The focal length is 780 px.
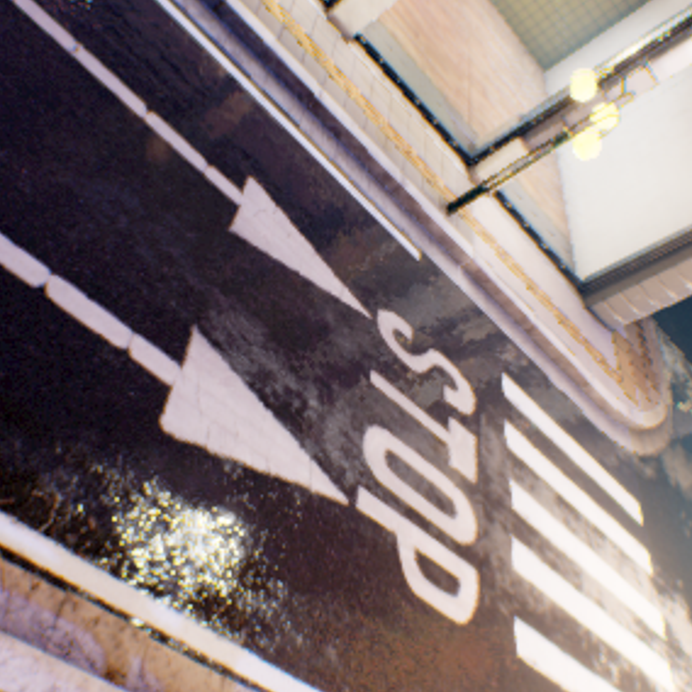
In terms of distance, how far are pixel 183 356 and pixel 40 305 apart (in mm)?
1080

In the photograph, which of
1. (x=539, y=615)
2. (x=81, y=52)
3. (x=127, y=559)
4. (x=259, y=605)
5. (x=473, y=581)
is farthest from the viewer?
(x=539, y=615)

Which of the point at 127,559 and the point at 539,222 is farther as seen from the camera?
the point at 539,222

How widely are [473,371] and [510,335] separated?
4.75 ft

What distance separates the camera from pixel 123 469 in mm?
4590

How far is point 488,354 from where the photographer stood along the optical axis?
363 inches

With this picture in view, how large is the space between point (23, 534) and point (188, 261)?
2.50 m

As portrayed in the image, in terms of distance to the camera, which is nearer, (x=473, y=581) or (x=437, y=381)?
(x=473, y=581)

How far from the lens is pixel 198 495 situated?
4.95m

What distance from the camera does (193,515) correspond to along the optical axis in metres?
4.85

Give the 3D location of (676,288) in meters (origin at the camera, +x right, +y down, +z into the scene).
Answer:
(4.84, -0.87, 11.61)

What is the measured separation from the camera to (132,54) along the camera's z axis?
20.9ft

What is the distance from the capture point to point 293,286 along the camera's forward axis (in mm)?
6743

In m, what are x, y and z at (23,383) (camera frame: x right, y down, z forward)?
(-1.81, 0.20, 4.31)

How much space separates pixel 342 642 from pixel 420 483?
1.88m

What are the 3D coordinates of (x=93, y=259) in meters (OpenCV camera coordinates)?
(-1.68, -0.58, 5.10)

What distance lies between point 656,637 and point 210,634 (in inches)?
265

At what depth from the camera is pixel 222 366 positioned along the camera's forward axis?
562 cm

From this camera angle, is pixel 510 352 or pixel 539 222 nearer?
pixel 510 352

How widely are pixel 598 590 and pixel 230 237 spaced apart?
18.6 feet

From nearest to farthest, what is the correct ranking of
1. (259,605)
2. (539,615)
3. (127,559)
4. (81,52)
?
(127,559)
(259,605)
(81,52)
(539,615)

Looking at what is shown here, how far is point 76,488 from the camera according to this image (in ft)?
14.1

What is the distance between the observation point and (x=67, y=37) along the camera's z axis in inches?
230
